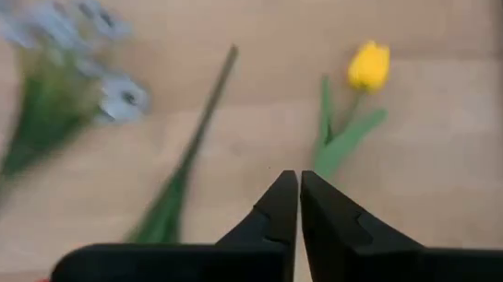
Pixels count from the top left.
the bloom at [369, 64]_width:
3 centimetres.
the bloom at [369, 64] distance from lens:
26 centimetres.
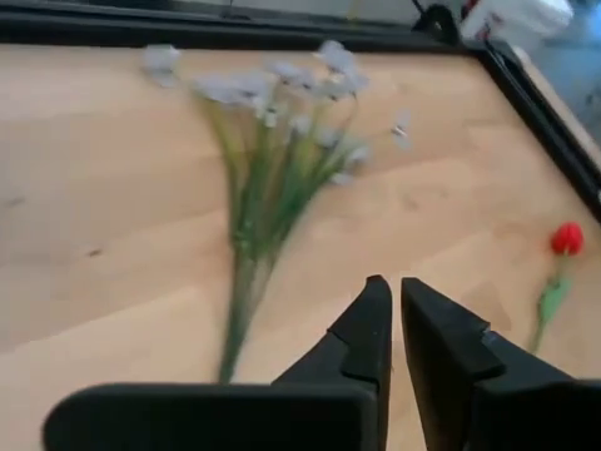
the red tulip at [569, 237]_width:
4 centimetres.
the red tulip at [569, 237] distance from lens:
47 centimetres.
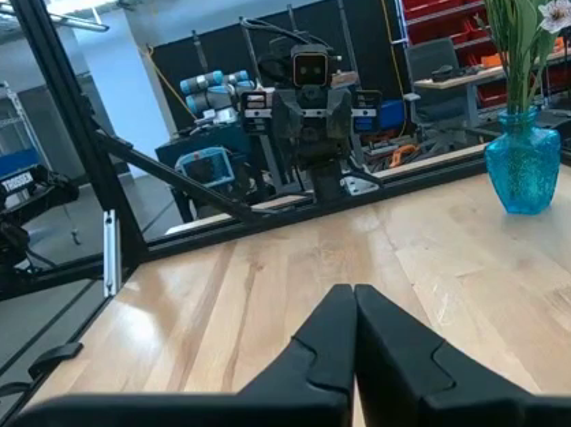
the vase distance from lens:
53 centimetres.
